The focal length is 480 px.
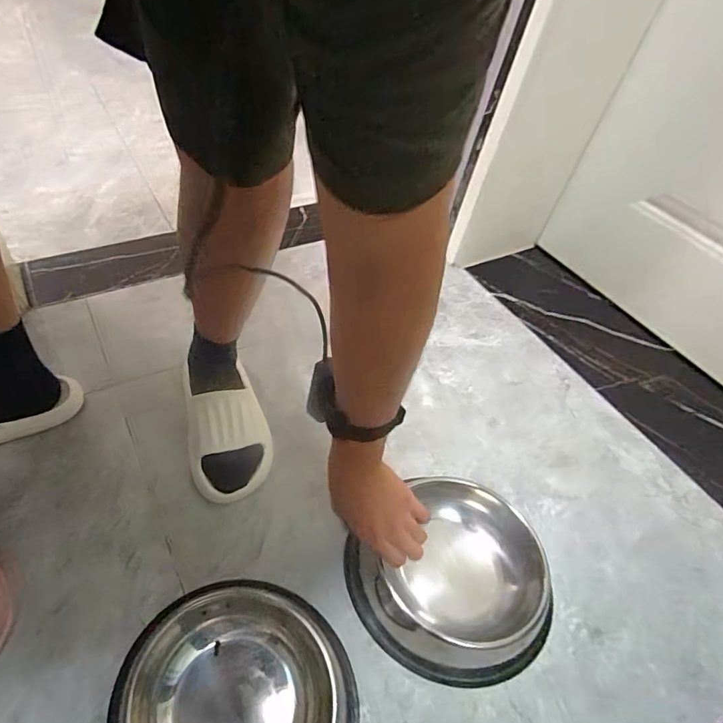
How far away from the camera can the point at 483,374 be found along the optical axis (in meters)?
0.930

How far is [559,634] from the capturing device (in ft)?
2.049

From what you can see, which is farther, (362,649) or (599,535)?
(599,535)

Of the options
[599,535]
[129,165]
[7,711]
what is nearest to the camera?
[7,711]

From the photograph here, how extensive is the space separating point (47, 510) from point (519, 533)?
0.650 metres

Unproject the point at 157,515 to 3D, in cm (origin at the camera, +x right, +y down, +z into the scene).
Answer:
(-29.4, 22.2, 63.5)

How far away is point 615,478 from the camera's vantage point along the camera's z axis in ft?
2.645

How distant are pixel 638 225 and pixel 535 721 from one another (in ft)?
2.941

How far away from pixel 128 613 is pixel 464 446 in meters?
0.559

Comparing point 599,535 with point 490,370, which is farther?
point 490,370

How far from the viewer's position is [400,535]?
563mm

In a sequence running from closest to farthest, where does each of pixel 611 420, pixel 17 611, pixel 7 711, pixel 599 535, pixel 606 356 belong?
1. pixel 7 711
2. pixel 17 611
3. pixel 599 535
4. pixel 611 420
5. pixel 606 356

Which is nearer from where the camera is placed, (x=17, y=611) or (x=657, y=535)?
(x=17, y=611)

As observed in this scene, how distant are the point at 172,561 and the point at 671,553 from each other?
0.695 m

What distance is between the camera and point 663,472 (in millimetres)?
825

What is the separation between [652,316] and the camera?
1036 millimetres

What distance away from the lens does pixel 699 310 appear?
968 millimetres

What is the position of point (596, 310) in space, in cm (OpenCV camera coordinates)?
(48.5, -9.7, 112.0)

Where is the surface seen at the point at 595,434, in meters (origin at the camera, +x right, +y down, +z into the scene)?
(0.380, 0.130, 0.859)

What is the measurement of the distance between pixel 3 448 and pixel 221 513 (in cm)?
33.7

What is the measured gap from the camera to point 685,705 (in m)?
0.593

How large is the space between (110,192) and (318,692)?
1.180m

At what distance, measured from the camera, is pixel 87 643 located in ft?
1.668
